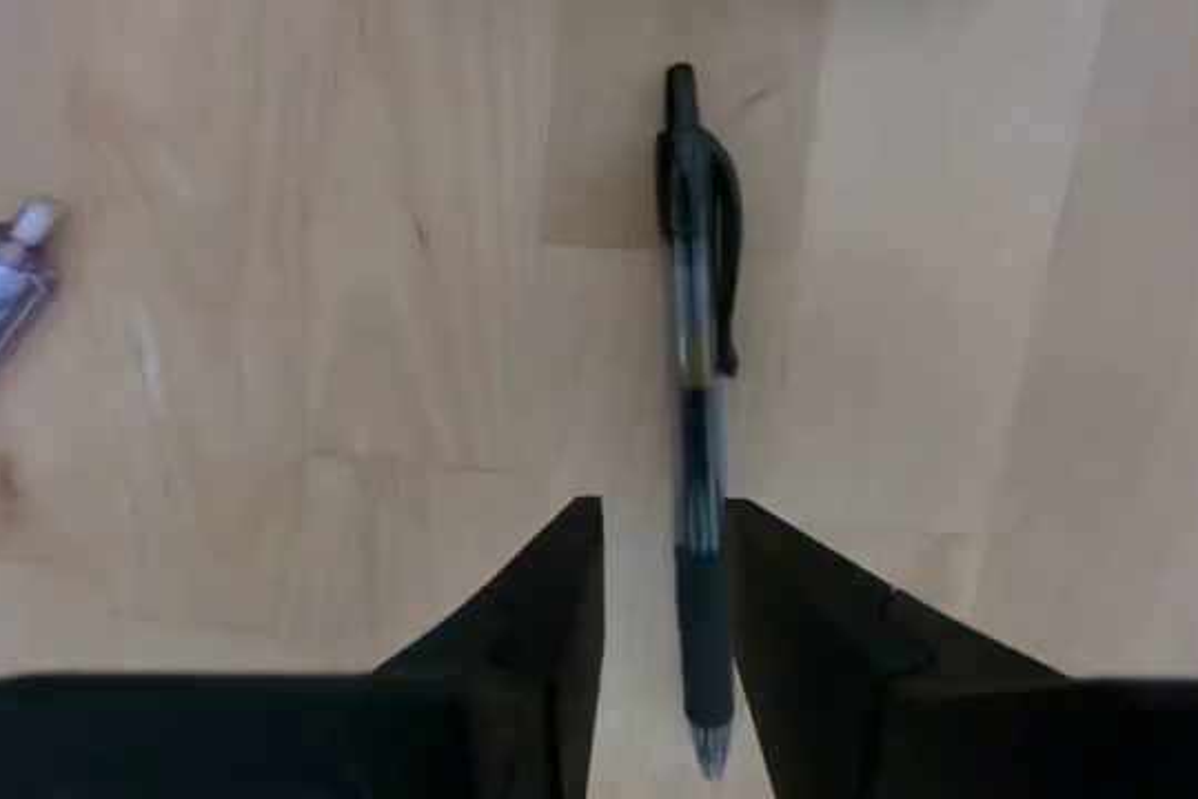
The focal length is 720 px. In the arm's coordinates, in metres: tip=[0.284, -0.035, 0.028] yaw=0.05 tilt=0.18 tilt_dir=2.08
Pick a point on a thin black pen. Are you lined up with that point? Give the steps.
Thin black pen: at (697, 180)
Going straight down, the gripper lands at: (655, 454)
Error right in the image ≈ 0.006 m
Error up in the image ≈ 0.054 m
Image right, in the arm's axes = (cos(yaw), sin(yaw)) = (cos(0.05), sin(0.05)) = (0.999, 0.050)
Image up, in the arm's axes = (-sin(yaw), cos(yaw)) = (-0.050, 0.999)
Move = error right × image right + error up × image up = 0.006 × (0.999, 0.050) + 0.054 × (-0.050, 0.999) = (0.003, 0.054) m
Goal = tip + move = (0.284, -0.035) + (0.003, 0.054) = (0.287, 0.019) m
Distance to move = √(0.003² + 0.054²) = 0.054 m
Lined up (within 0.02 m)? 0.054 ≥ 0.02, so no
